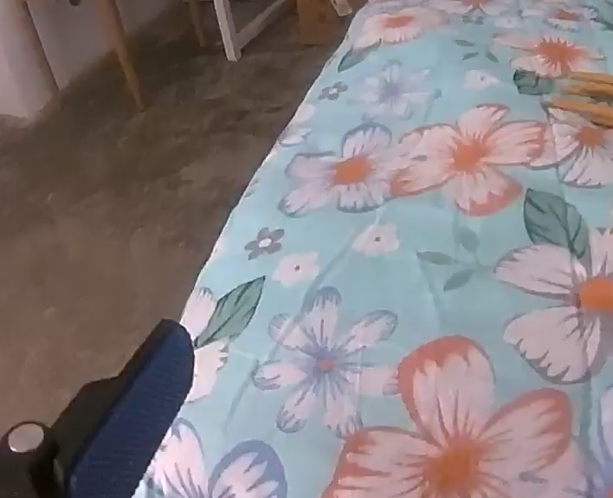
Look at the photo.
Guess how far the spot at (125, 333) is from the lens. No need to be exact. Approximately 826 mm.
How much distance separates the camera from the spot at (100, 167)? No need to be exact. Approximately 1149 mm.
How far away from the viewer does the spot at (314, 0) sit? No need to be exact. Approximately 1292 mm.
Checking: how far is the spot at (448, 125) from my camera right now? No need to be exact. Approximately 242 mm.
